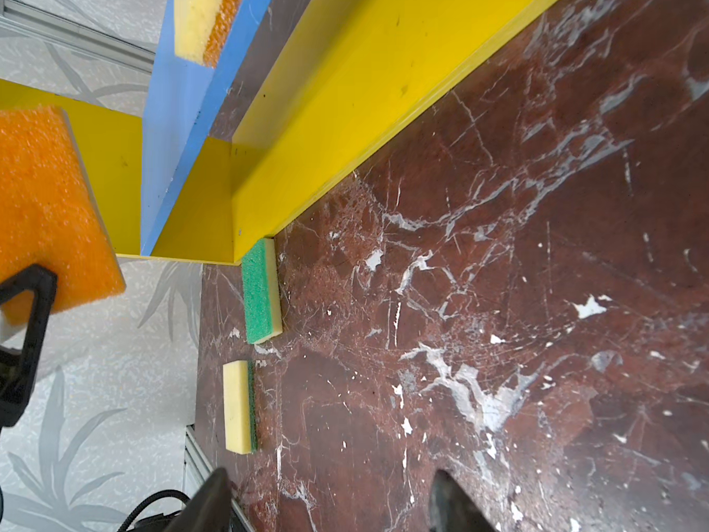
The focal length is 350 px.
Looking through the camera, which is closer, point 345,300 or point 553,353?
point 553,353

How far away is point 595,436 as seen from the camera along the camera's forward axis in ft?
0.562

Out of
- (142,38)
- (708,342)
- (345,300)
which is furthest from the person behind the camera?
(142,38)

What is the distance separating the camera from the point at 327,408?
33.9 cm

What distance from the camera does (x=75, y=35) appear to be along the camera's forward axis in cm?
62.9

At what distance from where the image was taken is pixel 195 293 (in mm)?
778

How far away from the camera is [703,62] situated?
0.514 feet

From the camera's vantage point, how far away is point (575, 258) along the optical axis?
185 mm

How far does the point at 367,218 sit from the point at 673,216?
196 millimetres

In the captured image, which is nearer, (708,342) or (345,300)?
(708,342)

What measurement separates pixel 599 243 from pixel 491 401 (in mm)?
97

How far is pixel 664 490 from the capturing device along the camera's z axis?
152 mm

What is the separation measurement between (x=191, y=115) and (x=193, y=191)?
0.307m

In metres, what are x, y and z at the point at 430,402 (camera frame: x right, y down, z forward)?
(0.052, 0.089, 0.244)

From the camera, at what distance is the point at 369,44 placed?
304mm

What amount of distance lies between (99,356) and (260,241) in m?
0.491

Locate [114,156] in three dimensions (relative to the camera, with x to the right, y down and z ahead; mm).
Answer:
(-334, -142, 469)

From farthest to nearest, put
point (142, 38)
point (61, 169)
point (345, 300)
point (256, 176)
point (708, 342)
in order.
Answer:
point (142, 38) > point (256, 176) > point (345, 300) > point (61, 169) > point (708, 342)

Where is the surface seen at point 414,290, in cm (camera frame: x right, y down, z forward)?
(4.3, 1.7, 26.4)

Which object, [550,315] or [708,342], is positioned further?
[550,315]

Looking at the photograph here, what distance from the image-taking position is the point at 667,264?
0.520 feet

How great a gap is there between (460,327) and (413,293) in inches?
1.75

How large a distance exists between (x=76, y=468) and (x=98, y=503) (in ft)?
0.280
